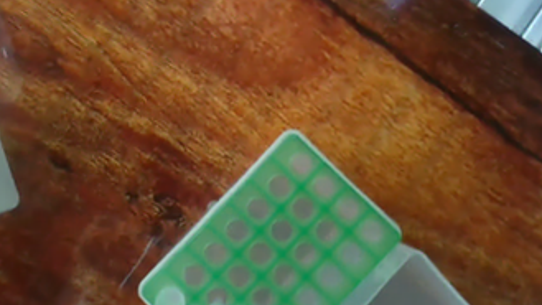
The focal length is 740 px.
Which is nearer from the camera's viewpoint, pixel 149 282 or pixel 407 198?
pixel 149 282

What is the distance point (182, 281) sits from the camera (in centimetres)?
40.1

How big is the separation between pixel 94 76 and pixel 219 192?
123 millimetres

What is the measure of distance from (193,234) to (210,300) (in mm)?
36

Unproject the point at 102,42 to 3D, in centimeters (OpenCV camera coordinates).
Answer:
(-12.1, -8.0, 53.1)

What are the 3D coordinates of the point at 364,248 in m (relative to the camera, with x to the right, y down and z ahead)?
(0.051, 0.052, 0.407)

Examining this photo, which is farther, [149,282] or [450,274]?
[450,274]

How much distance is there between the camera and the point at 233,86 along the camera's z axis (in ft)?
1.762

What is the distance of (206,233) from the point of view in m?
0.404

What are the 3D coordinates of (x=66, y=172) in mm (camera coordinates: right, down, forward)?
(-146, 14, 525)

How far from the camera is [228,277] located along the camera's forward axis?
401 mm

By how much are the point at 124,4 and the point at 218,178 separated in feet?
0.471

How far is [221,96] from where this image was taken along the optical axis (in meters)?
0.536

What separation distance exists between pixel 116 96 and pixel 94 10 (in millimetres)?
64

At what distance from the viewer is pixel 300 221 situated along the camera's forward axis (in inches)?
15.93

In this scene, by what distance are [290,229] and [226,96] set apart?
16.2 centimetres

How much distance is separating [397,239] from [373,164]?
0.140 meters

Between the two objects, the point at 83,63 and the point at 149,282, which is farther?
the point at 83,63

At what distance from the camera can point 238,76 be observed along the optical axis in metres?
0.538

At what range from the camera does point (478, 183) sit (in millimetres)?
551

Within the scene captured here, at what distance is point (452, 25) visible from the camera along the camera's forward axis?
1.813 ft
